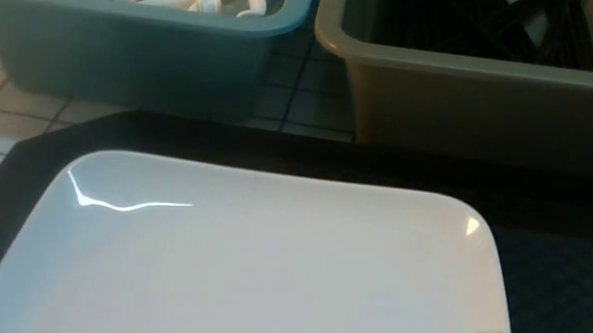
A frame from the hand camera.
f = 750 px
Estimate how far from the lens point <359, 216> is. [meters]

0.406 m

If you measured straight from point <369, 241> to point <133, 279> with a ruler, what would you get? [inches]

4.9 in

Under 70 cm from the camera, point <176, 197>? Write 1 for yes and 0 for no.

1

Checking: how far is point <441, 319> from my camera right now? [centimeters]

36.8 cm

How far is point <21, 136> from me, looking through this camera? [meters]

0.471 m

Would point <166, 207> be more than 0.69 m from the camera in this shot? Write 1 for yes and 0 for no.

0

